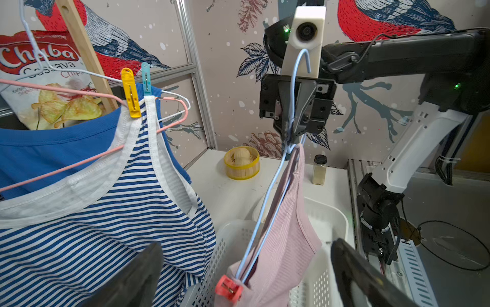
<question>With respect to the picture, does the teal clothespin near (x=147, y=70) head down or up to reach the red plastic clothespin near (x=230, y=290)?
a. down b. up</question>
<answer>a. down</answer>
<question>Against the teal clothespin near (x=147, y=70), is the red plastic clothespin near (x=230, y=290) positioned right or left in this shot?
a. right b. left</question>
<answer>a. right</answer>
<question>Compared with the red plastic clothespin near (x=230, y=290), is the yellow clothespin near (x=126, y=73) on the right or the left in the picture?
a. right b. left</question>
<answer>b. left</answer>
<question>Toward the yellow clothespin near (x=126, y=73): does the teal clothespin near (x=147, y=70) go closer to the camera or farther from the camera?
a. closer b. farther</question>
<answer>a. closer</answer>
